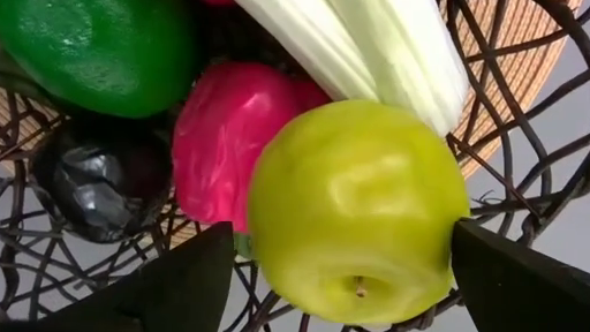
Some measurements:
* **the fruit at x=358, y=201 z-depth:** 10.0 centimetres
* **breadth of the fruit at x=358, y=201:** 6.0 centimetres
